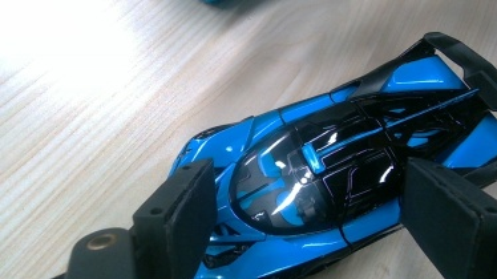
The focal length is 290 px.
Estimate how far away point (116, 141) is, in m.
0.14
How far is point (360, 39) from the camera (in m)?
0.17
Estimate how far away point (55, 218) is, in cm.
12.6
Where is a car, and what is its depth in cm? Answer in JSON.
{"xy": [310, 158], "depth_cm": 10.4}
